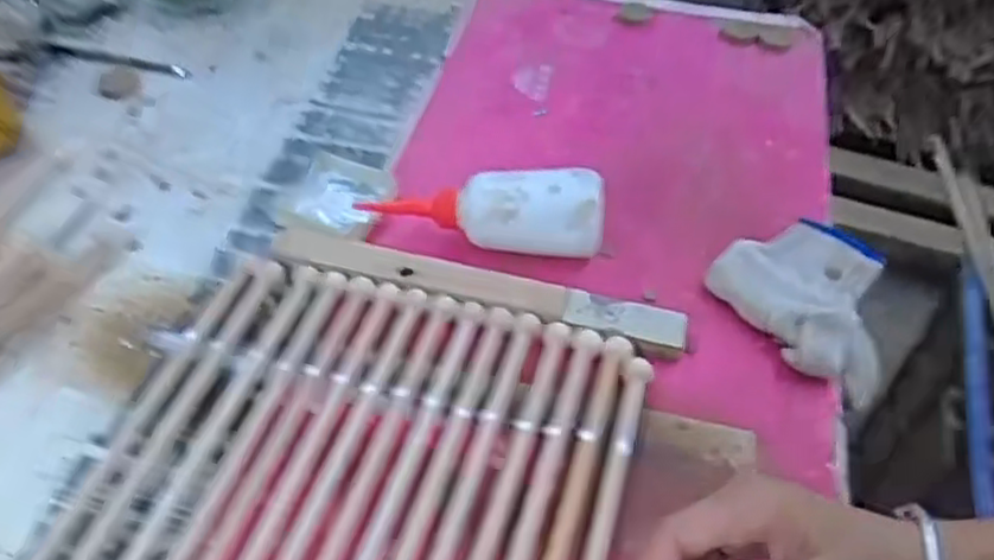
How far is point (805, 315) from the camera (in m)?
0.577
